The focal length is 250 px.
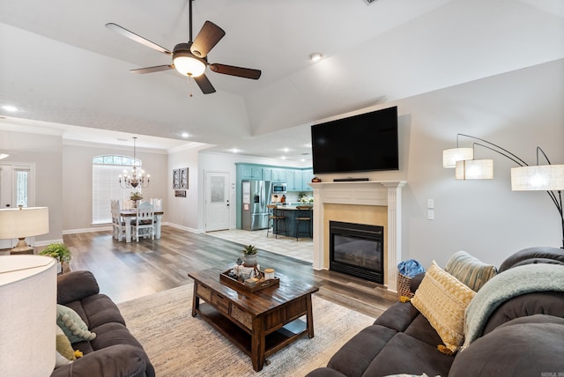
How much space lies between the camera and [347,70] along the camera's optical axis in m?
3.38

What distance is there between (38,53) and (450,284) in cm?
475

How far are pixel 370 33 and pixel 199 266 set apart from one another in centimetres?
443

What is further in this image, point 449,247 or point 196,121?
point 196,121

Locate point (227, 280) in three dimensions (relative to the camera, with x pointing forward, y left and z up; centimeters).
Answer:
(252, 56, -94)

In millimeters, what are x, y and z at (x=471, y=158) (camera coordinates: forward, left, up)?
(2799, -2149, 336)

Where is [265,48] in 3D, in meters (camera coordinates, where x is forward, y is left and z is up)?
(3.07, 0.20, 1.74)

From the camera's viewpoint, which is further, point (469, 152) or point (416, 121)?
point (416, 121)

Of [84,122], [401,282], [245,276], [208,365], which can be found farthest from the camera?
[84,122]

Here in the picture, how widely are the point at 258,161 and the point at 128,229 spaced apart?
4.81 meters

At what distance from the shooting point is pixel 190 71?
7.58 ft

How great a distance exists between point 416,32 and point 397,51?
11.3 inches

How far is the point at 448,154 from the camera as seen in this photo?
113 inches

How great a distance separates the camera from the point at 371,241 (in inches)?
154

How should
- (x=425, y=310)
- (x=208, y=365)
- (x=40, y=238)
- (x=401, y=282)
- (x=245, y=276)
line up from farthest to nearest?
(x=40, y=238) → (x=401, y=282) → (x=245, y=276) → (x=208, y=365) → (x=425, y=310)

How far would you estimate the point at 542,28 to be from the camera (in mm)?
2322

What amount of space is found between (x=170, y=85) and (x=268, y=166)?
5917mm

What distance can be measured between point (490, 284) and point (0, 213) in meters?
3.29

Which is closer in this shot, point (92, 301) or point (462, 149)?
point (92, 301)

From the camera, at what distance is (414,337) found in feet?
5.08

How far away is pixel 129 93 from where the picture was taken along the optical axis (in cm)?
383

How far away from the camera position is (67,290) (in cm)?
210

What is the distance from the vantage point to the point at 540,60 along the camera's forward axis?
250 cm
